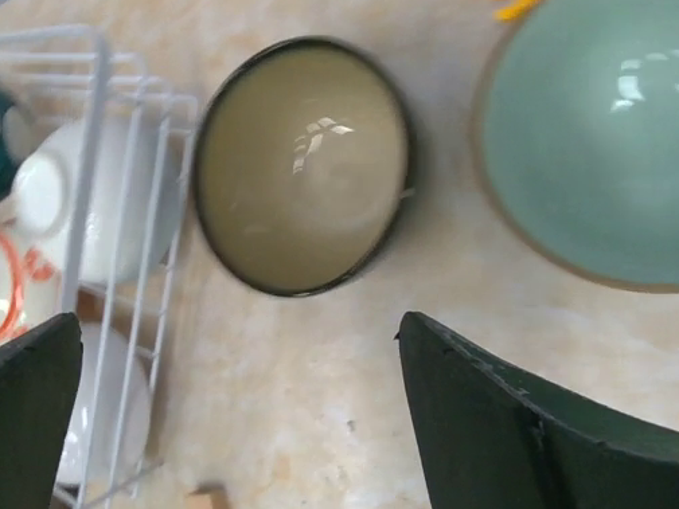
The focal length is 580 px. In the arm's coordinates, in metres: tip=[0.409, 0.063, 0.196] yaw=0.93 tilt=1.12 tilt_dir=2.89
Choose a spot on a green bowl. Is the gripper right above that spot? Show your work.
Green bowl: at (648, 109)
Going straight down, the gripper lands at: (464, 320)
Gap right in the picture: about 0.085 m
Gap up in the picture: about 0.083 m
Picture right, in the arm's axes = (cos(yaw), sin(yaw)) = (cos(0.93), sin(0.93)) = (0.598, 0.802)
Picture up, in the arm's axes = (-sin(yaw), cos(yaw)) = (-0.802, 0.598)
Move = gap right * picture right + gap up * picture up = 0.085 * (0.598, 0.802) + 0.083 * (-0.802, 0.598) = (-0.016, 0.118) m
Target = tip + move = (0.409, 0.063) + (-0.016, 0.118) = (0.393, 0.181) m
Length of the move = sqrt((-0.016)^2 + 0.118^2) = 0.119 m
Lined up (within 0.02 m)? 0.119 >= 0.02, so no
